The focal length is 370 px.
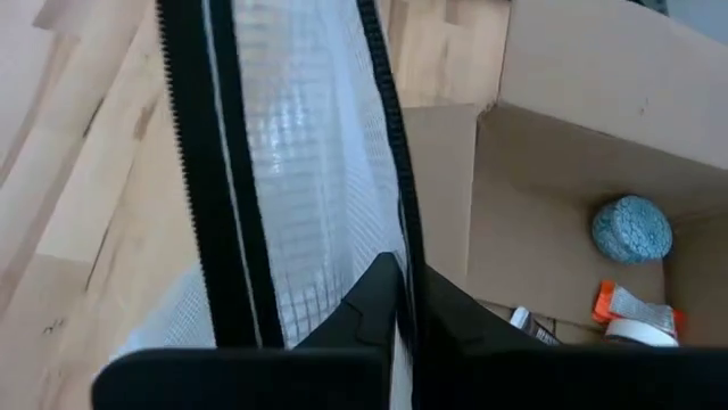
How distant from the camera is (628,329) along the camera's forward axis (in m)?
0.31

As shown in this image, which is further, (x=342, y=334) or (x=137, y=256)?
(x=137, y=256)

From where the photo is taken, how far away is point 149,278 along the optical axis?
29.6 cm

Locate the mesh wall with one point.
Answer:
(295, 171)

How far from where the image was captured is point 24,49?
335mm

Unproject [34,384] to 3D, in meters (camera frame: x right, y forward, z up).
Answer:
(-0.234, 0.262, -0.127)

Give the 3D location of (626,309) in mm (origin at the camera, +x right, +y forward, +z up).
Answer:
(247, 341, -96)

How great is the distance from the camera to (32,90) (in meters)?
0.33

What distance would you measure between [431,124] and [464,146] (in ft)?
0.09

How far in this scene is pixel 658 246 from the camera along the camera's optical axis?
1.110 ft

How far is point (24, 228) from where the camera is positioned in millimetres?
291

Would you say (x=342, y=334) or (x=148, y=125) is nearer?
(x=342, y=334)

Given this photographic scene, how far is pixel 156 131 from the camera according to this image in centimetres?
33.4

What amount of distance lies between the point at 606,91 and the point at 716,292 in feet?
0.70

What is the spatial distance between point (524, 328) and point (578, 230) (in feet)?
0.40

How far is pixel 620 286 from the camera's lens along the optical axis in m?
0.35

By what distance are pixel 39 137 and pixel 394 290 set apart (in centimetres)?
37.6

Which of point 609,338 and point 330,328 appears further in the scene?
point 609,338
